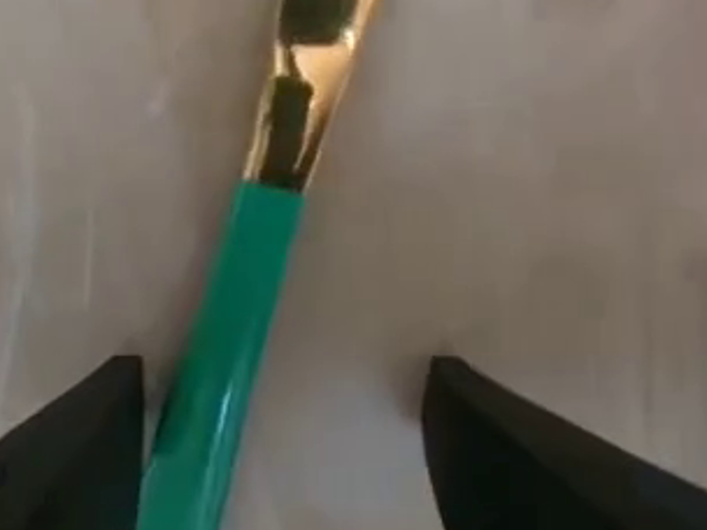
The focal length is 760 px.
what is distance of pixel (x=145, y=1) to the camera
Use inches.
2.4
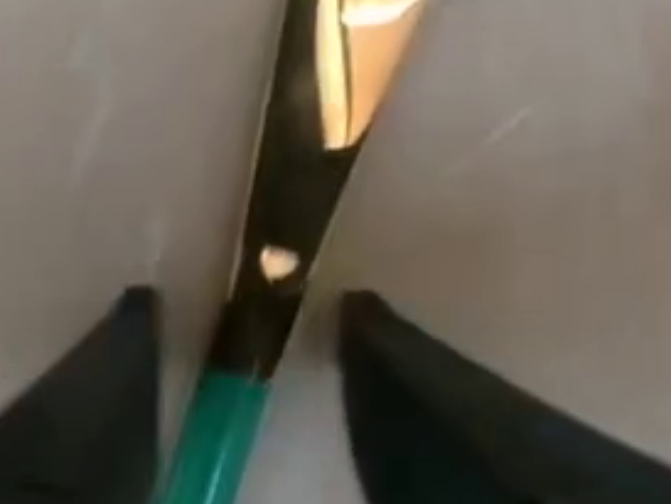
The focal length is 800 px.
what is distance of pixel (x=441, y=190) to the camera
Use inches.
4.0
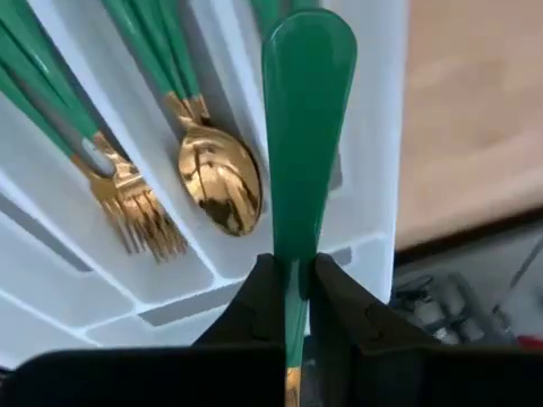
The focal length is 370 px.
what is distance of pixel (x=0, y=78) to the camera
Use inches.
5.9
